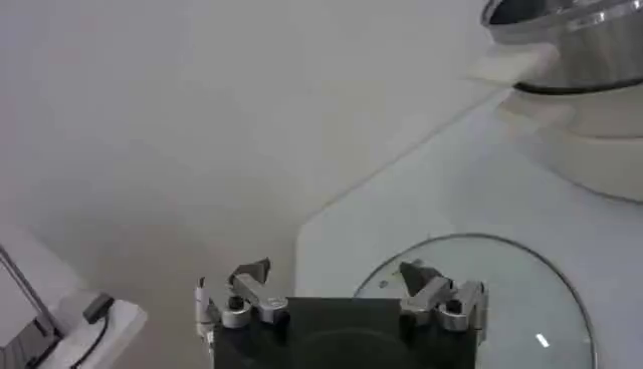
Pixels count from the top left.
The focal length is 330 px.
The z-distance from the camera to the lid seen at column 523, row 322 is 31 cm.
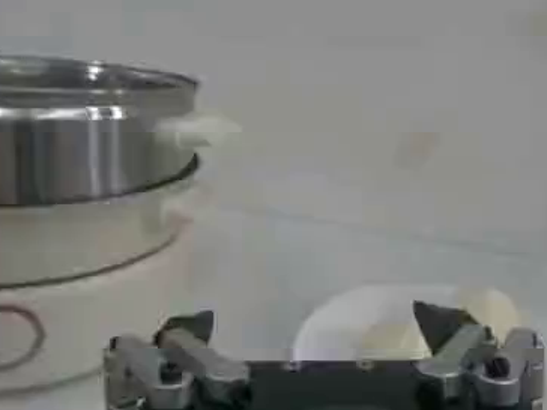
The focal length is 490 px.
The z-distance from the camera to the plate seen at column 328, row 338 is 43 cm.
